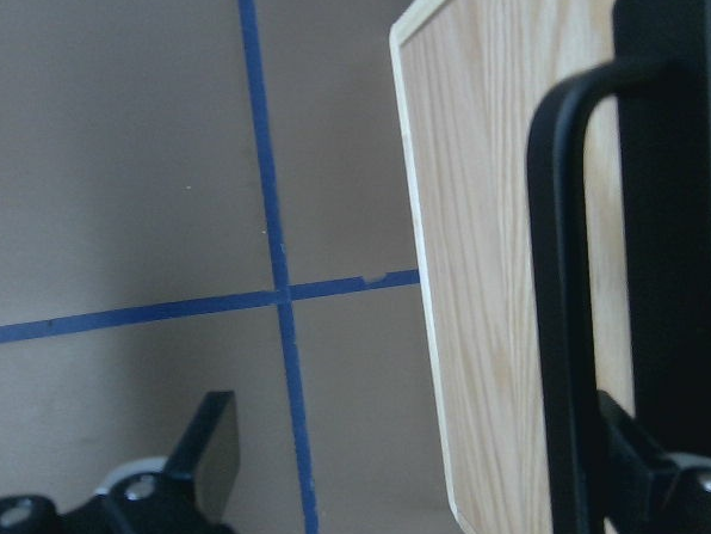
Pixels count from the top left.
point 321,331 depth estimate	36.4 cm
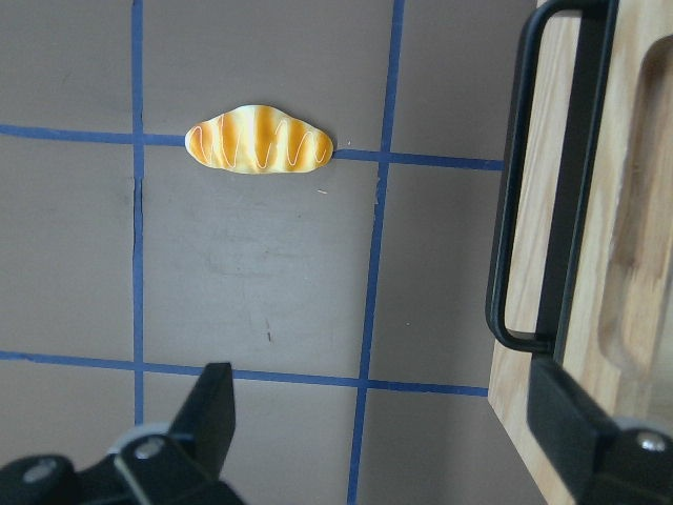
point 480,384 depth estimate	52.1 cm
